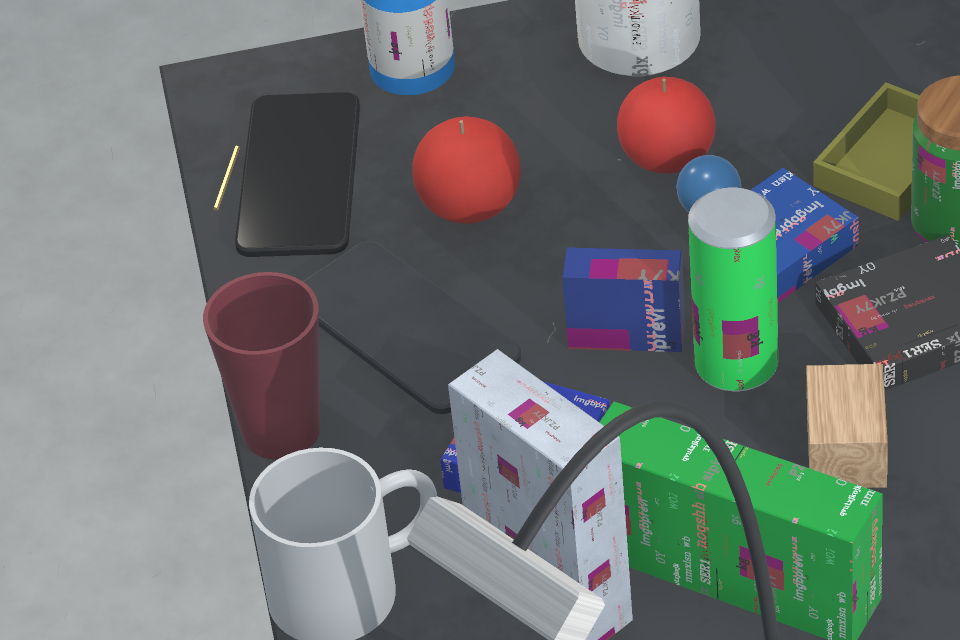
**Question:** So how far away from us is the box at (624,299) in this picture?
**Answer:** ~2.09 m

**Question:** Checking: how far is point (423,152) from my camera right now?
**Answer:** ~2.19 m

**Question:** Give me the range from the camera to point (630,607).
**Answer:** ~1.96 m

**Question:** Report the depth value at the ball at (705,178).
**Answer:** ~2.18 m

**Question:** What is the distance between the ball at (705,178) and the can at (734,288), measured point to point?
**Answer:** ~0.17 m

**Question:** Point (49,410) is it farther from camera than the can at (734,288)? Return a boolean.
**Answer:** true

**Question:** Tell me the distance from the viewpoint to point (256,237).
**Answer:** ~2.22 m

